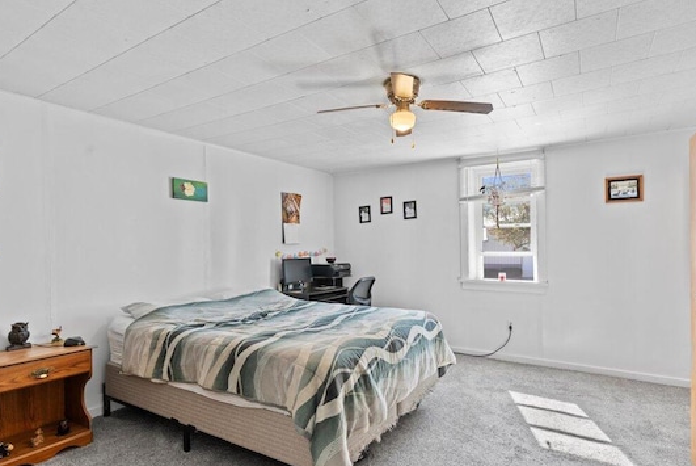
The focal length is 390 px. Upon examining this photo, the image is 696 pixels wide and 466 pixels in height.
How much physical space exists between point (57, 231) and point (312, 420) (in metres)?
2.41

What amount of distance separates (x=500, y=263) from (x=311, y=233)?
2474 millimetres

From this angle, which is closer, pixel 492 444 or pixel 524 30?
pixel 524 30

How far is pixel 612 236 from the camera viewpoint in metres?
3.84

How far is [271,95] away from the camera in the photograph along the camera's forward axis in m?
2.74

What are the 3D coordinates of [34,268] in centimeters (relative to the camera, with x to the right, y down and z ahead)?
(-221, 26, 281)

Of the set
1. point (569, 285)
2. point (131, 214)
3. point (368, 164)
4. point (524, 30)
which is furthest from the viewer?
point (368, 164)

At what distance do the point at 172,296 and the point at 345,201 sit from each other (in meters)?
2.76

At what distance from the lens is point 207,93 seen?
275 centimetres

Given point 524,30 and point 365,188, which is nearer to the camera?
point 524,30

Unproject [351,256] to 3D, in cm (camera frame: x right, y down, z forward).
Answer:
(6, 35, 556)

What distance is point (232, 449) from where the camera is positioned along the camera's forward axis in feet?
8.32

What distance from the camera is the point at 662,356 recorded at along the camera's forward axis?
3573 millimetres

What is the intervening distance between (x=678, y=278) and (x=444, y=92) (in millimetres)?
2911

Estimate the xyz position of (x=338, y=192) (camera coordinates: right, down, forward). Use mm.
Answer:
(-128, -586, 5713)

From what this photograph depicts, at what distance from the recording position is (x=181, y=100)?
113 inches

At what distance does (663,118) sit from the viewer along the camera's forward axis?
10.6ft

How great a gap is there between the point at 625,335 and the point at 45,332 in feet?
16.5

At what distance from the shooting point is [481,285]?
4.57m

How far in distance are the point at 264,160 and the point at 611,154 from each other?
147 inches

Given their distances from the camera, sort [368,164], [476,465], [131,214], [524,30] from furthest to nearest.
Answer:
[368,164]
[131,214]
[476,465]
[524,30]

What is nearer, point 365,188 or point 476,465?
point 476,465

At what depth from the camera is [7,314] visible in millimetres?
2659
